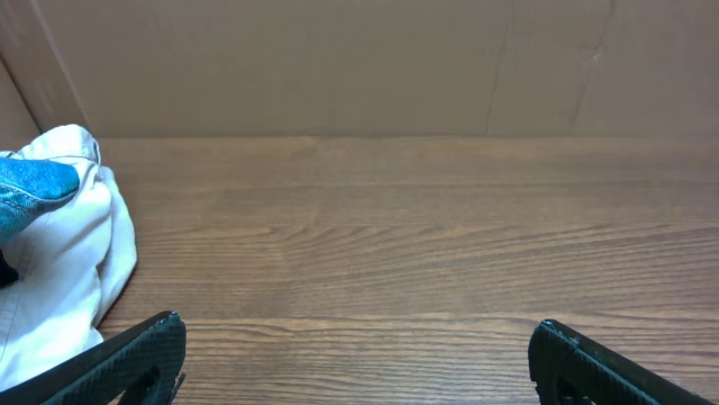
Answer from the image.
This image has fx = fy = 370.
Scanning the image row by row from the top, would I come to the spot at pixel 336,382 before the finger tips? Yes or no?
No.
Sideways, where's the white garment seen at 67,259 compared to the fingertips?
23.4 cm to the left.
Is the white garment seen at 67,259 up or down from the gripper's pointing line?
Down.
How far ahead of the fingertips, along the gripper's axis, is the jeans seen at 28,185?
11.6 cm.
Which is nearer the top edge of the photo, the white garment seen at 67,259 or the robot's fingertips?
The white garment seen at 67,259.
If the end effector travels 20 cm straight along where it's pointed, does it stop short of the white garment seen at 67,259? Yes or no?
No.
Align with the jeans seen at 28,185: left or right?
Left.
